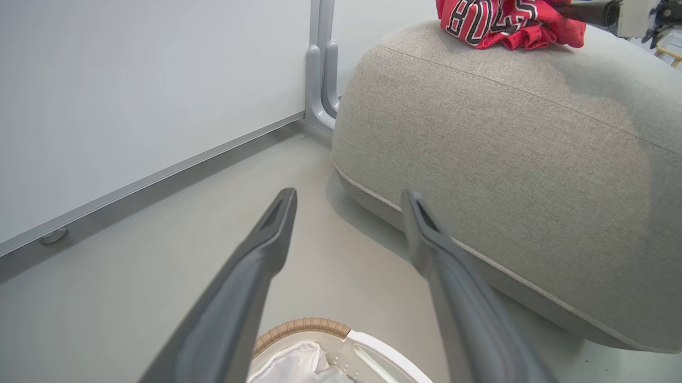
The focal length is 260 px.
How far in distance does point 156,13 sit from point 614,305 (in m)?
0.692

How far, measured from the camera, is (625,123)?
0.244 metres

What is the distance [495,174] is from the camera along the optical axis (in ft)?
0.985

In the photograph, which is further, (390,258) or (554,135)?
(390,258)

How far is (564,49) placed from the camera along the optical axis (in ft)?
1.038

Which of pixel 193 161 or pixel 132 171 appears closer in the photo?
pixel 132 171

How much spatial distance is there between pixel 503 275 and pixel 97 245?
642 mm

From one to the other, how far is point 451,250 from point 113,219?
58.8 cm

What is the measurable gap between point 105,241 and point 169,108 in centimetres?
25.2

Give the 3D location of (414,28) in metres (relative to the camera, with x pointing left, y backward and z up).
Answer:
(-0.105, -0.368, 0.221)

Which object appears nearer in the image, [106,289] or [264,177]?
[106,289]

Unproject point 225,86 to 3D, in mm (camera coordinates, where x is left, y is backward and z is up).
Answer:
(218, -477, 179)

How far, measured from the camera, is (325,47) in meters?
0.632

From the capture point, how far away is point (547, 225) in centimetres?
29.1

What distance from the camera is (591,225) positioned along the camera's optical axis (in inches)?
10.48

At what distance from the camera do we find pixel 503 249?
338 mm

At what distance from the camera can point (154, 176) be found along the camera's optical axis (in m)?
0.454

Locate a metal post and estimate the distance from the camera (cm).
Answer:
(319, 64), 62.2 cm
